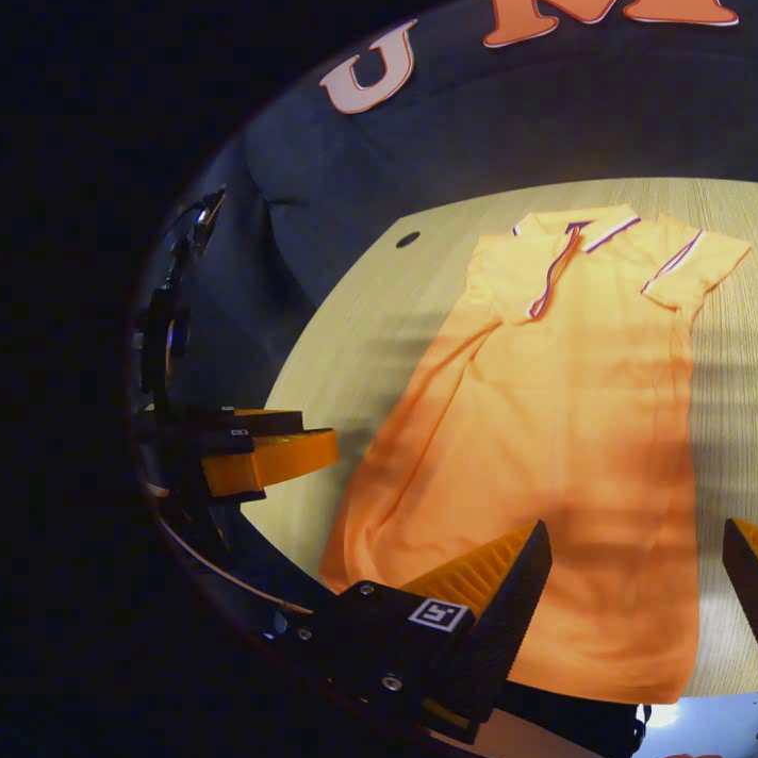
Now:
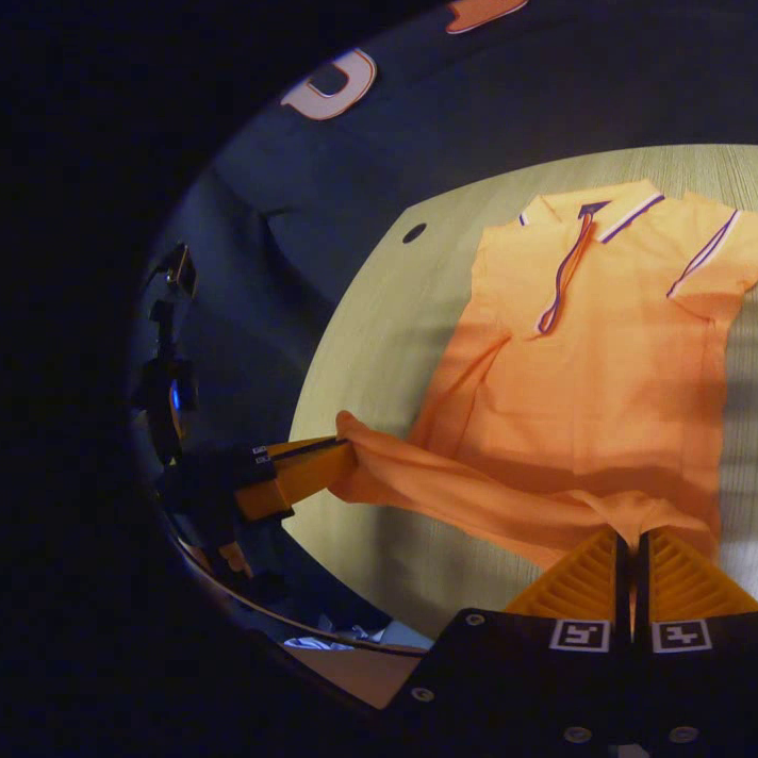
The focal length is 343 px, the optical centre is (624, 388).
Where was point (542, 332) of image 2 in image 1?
[532, 317]
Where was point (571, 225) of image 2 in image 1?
[559, 237]
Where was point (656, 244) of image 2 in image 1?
[632, 254]
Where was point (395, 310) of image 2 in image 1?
[387, 302]
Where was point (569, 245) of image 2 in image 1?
[557, 252]
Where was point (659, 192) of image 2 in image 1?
[636, 215]
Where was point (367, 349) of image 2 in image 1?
[356, 336]
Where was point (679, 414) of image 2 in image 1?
[651, 383]
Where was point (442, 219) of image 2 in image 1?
[436, 229]
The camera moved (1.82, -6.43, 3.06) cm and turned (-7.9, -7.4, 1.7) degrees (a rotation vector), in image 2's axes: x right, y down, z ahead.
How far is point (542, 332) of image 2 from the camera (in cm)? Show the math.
In image 1: (532, 317)
Lens distortion: too large to triangulate
Estimated depth ≈ 28.3 cm
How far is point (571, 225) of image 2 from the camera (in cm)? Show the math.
In image 1: (559, 237)
Lens distortion: too large to triangulate
Estimated depth ≈ 34.1 cm
